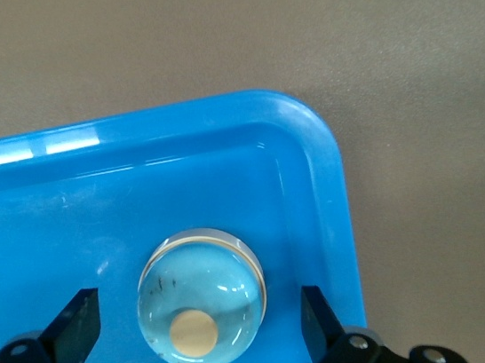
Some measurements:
**Question:** From the wrist camera view, how far is the blue bell @ [202, 298] from the fingertips? I need it in centimetres. Format: JSON
**Answer:** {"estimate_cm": 1.5}

